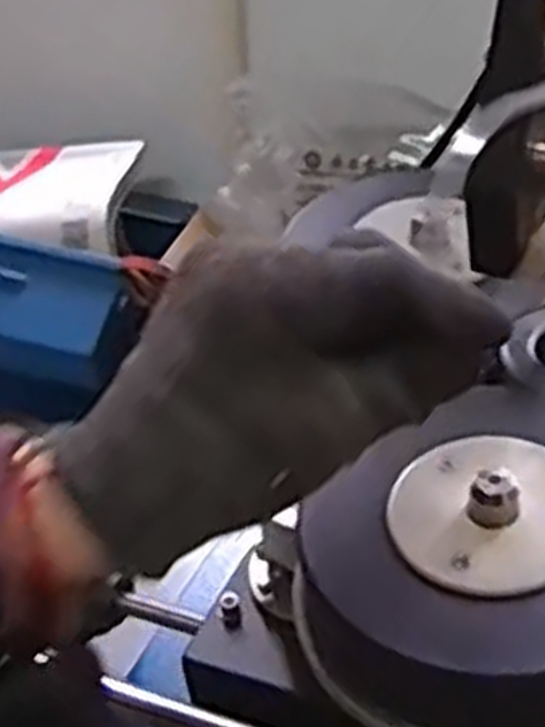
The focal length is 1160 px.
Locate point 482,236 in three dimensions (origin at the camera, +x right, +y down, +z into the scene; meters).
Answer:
(0.080, -0.048, 0.441)

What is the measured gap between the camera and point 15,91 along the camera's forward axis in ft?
4.035

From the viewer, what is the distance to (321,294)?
1.045 feet

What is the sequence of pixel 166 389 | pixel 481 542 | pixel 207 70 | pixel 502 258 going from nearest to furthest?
pixel 166 389
pixel 481 542
pixel 502 258
pixel 207 70

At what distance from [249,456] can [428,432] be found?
0.123m

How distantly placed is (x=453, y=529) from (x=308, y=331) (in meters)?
0.104

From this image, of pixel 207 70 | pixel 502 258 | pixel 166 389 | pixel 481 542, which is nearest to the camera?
pixel 166 389

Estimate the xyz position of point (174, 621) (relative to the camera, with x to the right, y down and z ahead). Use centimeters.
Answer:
(-4.9, 13.0, 58.2)

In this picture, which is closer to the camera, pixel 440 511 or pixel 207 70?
pixel 440 511

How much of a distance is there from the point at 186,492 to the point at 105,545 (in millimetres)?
27

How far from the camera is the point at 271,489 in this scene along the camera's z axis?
0.319m

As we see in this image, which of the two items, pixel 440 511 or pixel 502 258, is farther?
pixel 502 258

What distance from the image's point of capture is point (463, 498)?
388 mm

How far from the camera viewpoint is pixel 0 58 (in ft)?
4.056

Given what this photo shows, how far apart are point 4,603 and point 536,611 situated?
160 millimetres

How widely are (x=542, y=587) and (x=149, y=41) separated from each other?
0.885m

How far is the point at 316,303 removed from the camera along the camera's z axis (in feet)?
1.043

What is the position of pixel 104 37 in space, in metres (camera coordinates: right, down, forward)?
(-0.159, -0.311, 1.174)

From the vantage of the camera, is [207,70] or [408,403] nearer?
[408,403]

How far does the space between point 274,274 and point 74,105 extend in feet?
3.041

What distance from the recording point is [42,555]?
1.030 feet

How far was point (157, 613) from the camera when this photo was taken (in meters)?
0.587

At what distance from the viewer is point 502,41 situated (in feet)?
1.348
